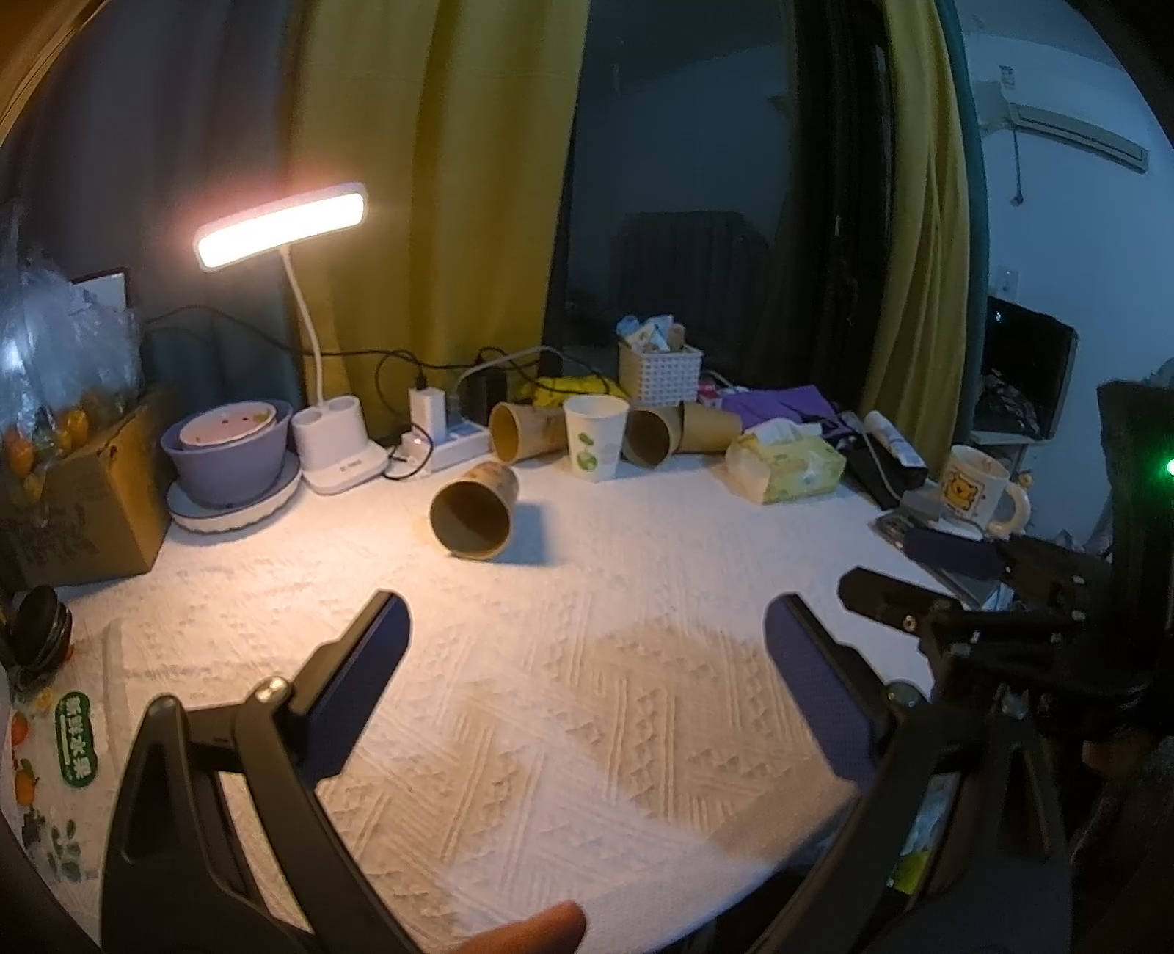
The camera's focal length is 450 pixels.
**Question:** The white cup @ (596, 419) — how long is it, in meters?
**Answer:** 0.099

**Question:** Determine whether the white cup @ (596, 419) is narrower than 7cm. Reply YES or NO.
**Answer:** YES.

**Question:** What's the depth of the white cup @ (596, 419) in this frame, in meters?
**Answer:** 0.465

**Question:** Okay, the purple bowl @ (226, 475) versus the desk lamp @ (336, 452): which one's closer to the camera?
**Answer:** purple bowl

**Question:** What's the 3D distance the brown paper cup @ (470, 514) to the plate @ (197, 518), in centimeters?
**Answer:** 28.6

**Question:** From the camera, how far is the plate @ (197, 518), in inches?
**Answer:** 12.5

